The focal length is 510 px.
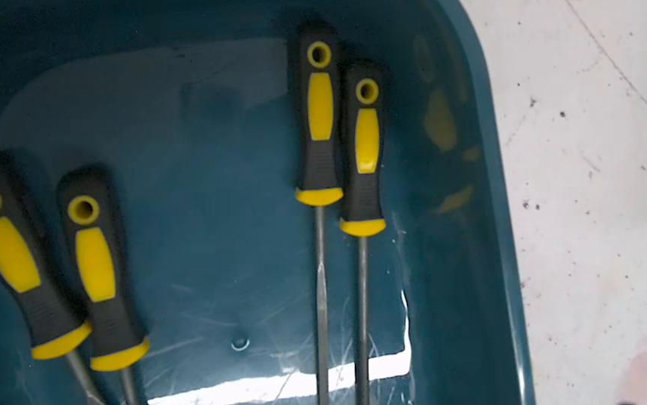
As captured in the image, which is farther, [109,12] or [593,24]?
[593,24]

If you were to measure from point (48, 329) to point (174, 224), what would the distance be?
0.046 metres

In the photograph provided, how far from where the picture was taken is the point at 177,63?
0.598ft

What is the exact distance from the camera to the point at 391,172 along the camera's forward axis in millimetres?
201

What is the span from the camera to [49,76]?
0.576ft

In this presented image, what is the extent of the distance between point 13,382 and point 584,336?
23.2 cm

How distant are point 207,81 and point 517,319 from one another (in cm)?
12.8

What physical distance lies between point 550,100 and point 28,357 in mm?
219

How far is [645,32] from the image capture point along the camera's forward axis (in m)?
0.220

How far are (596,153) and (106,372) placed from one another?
218mm

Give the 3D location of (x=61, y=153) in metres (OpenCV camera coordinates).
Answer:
(-0.084, -0.016, 0.180)

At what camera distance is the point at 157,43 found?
0.180 metres

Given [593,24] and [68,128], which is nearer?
[68,128]

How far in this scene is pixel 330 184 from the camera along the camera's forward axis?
18.7 centimetres

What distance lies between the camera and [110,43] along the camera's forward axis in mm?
176

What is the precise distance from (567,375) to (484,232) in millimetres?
132

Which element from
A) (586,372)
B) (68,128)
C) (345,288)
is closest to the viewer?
(68,128)

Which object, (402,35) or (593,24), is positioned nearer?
(402,35)

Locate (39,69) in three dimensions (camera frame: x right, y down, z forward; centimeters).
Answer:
(-8.8, -4.0, 17.4)

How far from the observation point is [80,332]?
18.2 cm

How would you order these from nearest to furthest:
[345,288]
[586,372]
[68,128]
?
[68,128]
[345,288]
[586,372]

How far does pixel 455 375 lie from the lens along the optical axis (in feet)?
0.633

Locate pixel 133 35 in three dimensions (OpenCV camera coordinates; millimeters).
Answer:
(-62, -53, 176)
